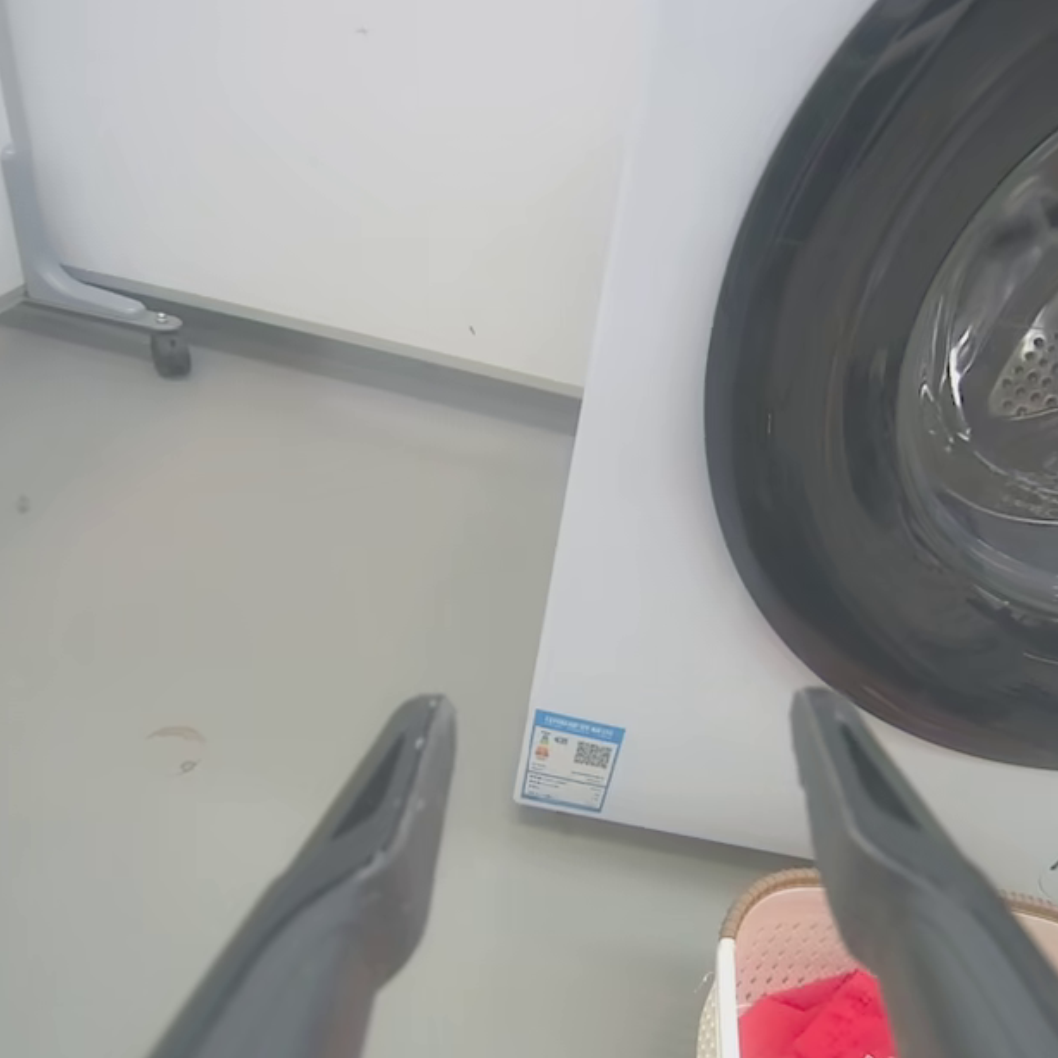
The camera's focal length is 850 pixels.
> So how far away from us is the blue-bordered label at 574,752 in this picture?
I'd say 65.2 centimetres.
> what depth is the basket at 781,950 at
Around 58.9 centimetres.
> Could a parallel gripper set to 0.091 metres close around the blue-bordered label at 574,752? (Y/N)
Y
